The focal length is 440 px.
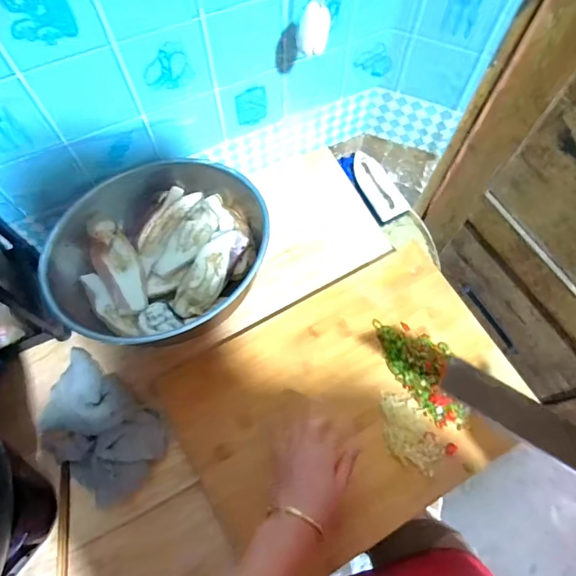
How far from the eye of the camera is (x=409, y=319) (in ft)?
2.18

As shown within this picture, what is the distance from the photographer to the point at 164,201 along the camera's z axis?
0.66 meters

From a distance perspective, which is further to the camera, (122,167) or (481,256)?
(481,256)

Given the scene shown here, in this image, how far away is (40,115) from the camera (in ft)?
1.68

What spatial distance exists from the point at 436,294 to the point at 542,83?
361 mm

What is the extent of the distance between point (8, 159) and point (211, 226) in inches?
10.10

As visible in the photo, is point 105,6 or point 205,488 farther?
point 205,488

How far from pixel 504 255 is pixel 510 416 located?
1.989 ft

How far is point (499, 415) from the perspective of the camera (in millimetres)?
426

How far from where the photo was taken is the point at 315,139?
0.79 meters

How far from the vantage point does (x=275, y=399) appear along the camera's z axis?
616 millimetres

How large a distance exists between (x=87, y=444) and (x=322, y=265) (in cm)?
42.9

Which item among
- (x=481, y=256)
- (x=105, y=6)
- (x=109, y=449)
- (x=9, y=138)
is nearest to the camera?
(x=105, y=6)

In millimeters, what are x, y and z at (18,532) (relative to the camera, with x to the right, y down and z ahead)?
(-335, 305, 552)

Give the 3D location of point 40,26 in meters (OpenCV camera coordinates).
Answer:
(-0.236, -0.249, 0.435)

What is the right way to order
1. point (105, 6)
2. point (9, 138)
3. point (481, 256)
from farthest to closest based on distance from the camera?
point (481, 256) > point (9, 138) > point (105, 6)

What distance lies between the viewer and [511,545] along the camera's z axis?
1.22 m

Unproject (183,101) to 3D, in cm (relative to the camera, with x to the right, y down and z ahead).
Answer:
(-13.7, -24.4, 59.0)

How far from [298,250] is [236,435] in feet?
1.02

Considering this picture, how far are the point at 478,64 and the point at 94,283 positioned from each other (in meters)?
0.63

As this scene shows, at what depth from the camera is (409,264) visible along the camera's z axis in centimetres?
68.9

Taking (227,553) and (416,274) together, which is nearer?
(227,553)

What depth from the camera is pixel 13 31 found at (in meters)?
0.43
